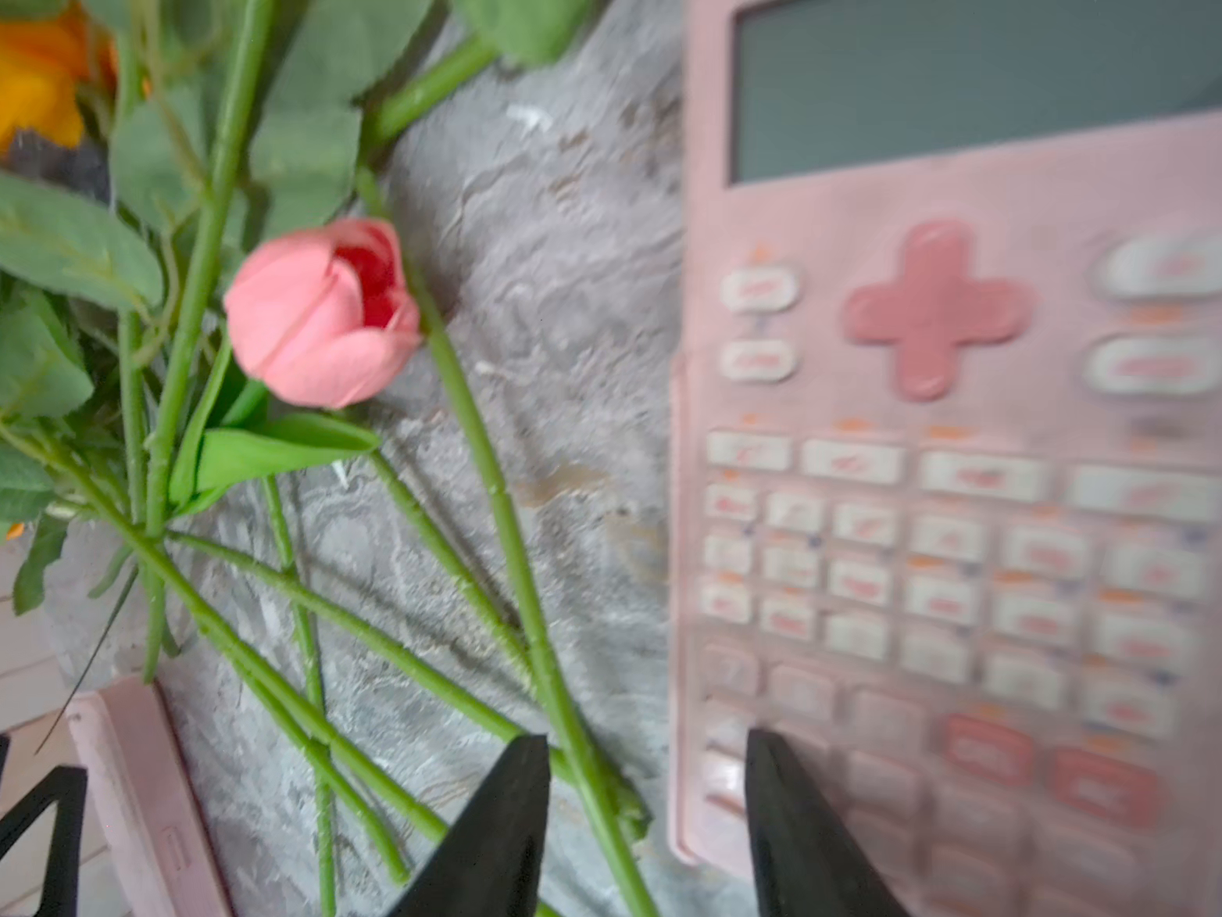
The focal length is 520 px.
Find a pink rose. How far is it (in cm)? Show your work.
Location: (324, 317)
Edges: (232, 344), (407, 293)
Apparent size = √((407 - 232)² + (344 - 293)²) = 182 px
Real size ≈ 4.2 cm
Distance = focal length × real size / apparent size = 520 × 4.2 / 182 = 12.0 cm
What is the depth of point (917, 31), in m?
0.072
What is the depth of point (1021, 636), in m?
0.071
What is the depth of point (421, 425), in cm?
15.6
